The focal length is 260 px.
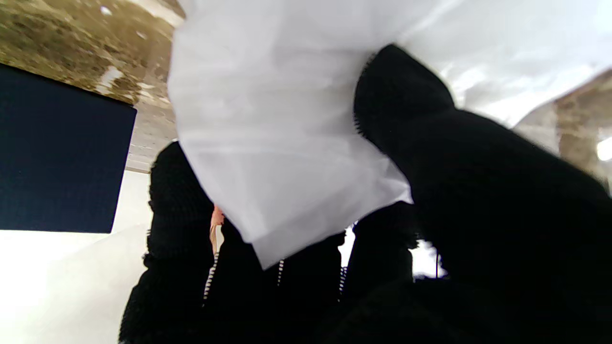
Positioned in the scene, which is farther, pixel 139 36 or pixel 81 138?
pixel 81 138

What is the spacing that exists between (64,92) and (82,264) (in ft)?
1.514

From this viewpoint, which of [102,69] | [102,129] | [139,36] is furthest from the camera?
[102,129]

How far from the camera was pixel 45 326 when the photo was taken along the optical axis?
408 mm

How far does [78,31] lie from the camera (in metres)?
0.093

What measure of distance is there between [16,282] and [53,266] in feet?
0.149

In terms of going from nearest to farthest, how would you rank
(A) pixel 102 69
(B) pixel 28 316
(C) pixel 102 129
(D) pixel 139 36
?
1. (D) pixel 139 36
2. (A) pixel 102 69
3. (C) pixel 102 129
4. (B) pixel 28 316

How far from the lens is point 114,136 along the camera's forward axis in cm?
14.8

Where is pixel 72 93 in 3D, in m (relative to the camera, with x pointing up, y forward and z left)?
(0.041, 0.136, 0.119)

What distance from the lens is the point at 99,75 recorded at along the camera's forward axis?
0.411 feet

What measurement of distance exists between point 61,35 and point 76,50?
10 mm

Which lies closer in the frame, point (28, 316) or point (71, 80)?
point (71, 80)

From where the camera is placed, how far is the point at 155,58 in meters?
0.106

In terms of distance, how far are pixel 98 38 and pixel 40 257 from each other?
49.8cm

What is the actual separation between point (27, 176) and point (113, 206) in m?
0.038

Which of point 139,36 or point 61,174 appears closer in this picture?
point 139,36

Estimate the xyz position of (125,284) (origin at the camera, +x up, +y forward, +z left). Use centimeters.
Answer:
(-22.1, 50.4, 33.4)

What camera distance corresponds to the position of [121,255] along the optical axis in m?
0.506

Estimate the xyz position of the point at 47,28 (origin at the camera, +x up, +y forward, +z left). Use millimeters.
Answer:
(52, 93, 91)

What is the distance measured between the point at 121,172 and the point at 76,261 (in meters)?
0.440

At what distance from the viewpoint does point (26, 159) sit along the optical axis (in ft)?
0.395

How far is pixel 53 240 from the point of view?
0.425 meters

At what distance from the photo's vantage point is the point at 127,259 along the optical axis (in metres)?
0.513
